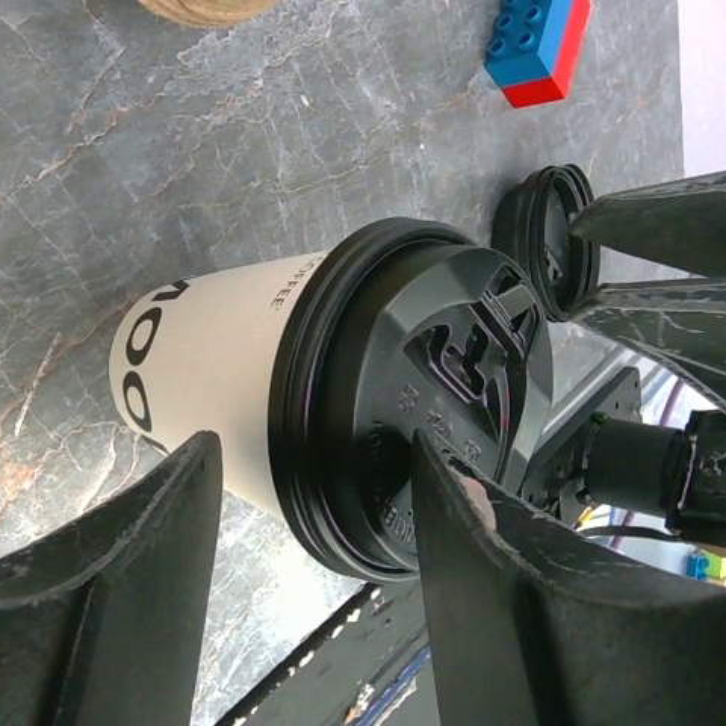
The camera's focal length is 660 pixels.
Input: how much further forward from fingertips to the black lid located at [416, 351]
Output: 15 mm
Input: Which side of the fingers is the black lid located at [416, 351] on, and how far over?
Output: 23 mm to the right
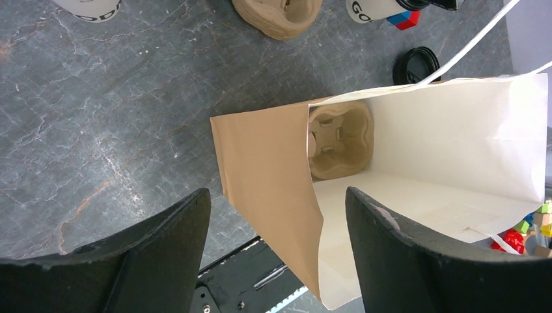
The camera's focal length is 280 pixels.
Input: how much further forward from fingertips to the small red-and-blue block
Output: 385 mm
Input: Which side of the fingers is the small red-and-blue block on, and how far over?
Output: 210 mm to the right
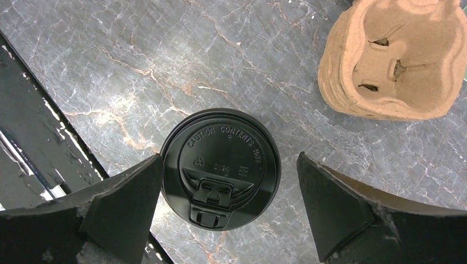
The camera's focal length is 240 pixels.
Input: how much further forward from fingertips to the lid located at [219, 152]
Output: 11 mm
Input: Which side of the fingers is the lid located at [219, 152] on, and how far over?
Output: 7 mm to the left
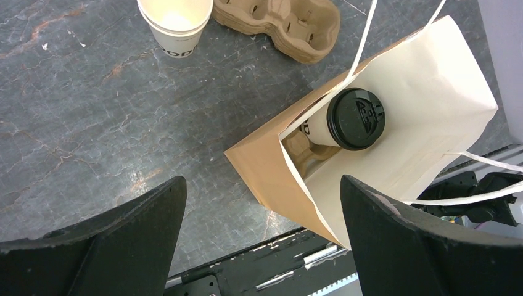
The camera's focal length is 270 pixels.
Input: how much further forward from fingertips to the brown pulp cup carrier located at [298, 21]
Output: 389 mm
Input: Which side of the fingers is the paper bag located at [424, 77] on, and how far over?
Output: 183 mm to the right
